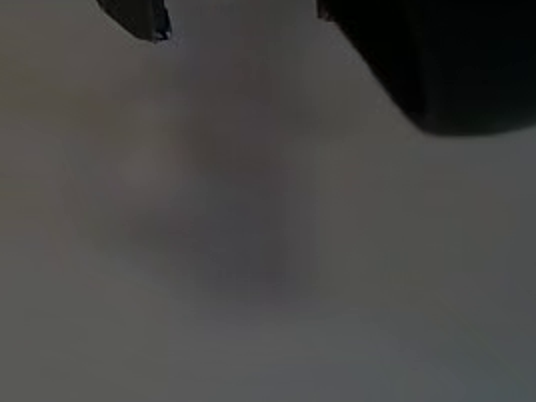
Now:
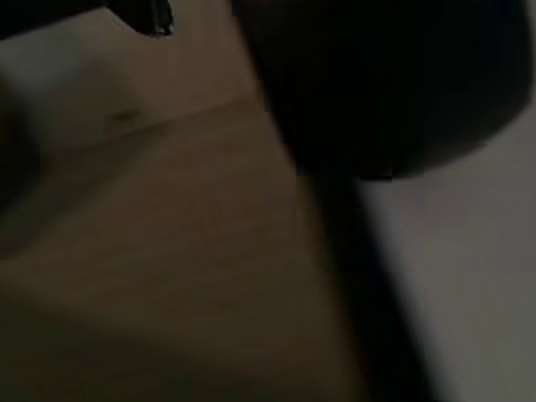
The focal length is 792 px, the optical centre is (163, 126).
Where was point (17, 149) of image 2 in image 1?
out of view
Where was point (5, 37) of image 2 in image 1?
out of view
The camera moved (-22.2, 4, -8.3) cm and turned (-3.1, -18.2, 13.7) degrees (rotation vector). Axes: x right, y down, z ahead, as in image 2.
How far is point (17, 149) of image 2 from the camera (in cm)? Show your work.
Match in image 1: out of view, so can't triangulate
Depth by eye ≈ 87.3 cm
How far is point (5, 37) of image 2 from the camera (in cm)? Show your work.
Match in image 1: out of view, so can't triangulate
Depth by eye ≈ 82.7 cm
